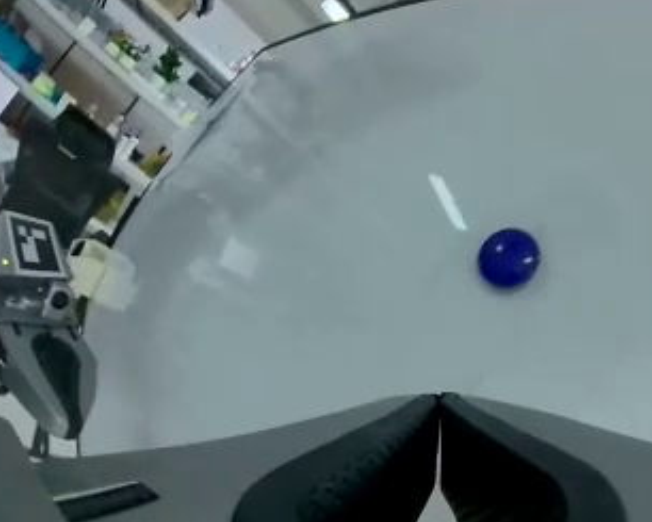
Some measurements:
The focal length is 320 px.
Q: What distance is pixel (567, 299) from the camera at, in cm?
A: 10.7 cm
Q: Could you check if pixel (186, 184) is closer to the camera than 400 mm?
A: nope
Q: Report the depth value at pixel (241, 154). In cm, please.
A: 48.0 cm
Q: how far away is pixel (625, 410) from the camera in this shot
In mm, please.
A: 76 mm
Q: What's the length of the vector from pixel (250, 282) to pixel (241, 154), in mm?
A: 262 mm
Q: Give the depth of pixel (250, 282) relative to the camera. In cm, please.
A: 29.4 cm
